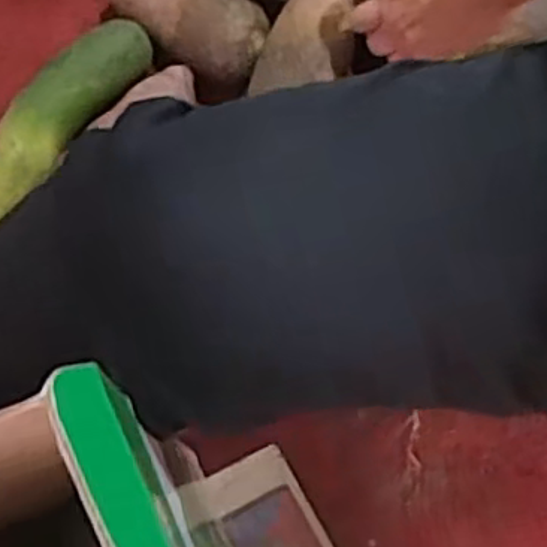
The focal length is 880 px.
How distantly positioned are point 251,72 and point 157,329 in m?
0.443

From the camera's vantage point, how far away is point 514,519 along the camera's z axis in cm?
65.6

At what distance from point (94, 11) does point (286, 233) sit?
1.768ft

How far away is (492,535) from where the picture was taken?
0.651 m

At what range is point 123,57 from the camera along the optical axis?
2.263 feet

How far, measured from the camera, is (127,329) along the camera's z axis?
0.298 m

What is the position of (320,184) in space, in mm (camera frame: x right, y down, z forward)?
(15, -29, 290)

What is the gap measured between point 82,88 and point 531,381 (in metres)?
0.454

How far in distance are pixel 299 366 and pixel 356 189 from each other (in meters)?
0.067

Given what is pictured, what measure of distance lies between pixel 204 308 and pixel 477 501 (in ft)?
1.415

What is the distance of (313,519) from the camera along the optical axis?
629mm

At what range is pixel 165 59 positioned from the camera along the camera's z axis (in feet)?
2.427

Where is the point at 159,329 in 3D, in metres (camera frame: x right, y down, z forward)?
(-0.039, 0.019, 0.299)

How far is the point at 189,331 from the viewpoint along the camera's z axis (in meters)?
0.300

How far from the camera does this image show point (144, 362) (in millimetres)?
302

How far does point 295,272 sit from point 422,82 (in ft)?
0.296

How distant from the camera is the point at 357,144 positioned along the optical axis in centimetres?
29.0

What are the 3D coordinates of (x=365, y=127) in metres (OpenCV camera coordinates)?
(0.030, -0.049, 0.294)
